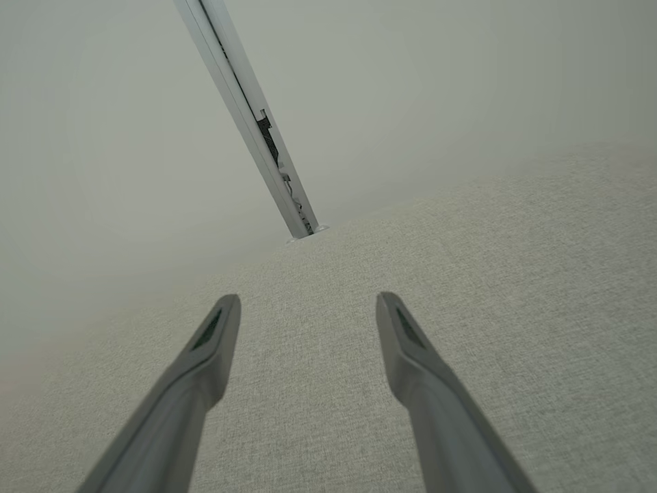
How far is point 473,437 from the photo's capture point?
6.2 centimetres

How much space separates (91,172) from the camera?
2.136 ft

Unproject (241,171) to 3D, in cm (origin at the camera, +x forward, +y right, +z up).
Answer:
(67.9, -17.6, 14.9)

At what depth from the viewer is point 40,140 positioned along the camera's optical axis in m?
0.614

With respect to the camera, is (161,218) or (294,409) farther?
(161,218)

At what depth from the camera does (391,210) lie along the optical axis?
441 millimetres

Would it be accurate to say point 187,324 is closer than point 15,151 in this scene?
Yes

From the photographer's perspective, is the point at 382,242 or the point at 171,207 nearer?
the point at 382,242

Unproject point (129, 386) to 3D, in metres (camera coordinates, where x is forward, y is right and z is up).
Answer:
(0.291, -0.185, -0.130)

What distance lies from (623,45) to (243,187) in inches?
28.27

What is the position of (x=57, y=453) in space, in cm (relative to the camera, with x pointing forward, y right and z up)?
(25.0, -22.8, -17.4)

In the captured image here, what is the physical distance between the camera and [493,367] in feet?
0.651

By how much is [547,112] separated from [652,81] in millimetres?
189

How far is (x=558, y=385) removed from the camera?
17.9 cm

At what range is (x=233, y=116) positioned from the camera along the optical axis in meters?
0.633

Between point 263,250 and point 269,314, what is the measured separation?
463 mm

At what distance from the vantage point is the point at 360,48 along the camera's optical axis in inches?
23.72

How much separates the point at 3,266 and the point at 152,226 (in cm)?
38.8

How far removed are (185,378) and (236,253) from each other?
71.1 centimetres

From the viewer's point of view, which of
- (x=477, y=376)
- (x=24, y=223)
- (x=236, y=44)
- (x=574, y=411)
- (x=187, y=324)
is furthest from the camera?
(x=24, y=223)

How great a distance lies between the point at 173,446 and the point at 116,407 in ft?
0.938

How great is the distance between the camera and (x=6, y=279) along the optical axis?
740mm

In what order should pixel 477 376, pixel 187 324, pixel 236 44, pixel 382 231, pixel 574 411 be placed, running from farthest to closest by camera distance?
pixel 236 44, pixel 382 231, pixel 187 324, pixel 477 376, pixel 574 411
